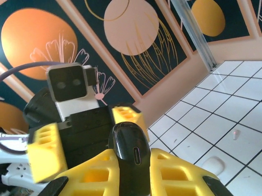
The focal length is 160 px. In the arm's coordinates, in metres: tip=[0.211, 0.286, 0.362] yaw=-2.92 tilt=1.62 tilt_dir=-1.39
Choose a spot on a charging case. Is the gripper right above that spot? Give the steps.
Charging case: pixel (132, 157)
Going straight down, the gripper lands at: (134, 159)
Gap right in the picture ~ 0.005 m
Gap up in the picture ~ -0.010 m
Picture right, in the arm's axes = (cos(yaw), sin(yaw)) = (cos(-2.92), sin(-2.92)) = (-0.976, -0.220)
Picture up, in the arm's axes = (-sin(yaw), cos(yaw)) = (0.220, -0.976)
Move = gap right * picture right + gap up * picture up = 0.005 * (-0.976, -0.220) + (-0.010) * (0.220, -0.976) = (-0.007, 0.009) m
Target = tip + move = (0.211, 0.286) + (-0.007, 0.009) = (0.204, 0.295) m
Distance to move = sqrt((-0.007)**2 + 0.009**2) = 0.011 m
Lined up (within 0.02 m)? 0.011 < 0.02, so yes
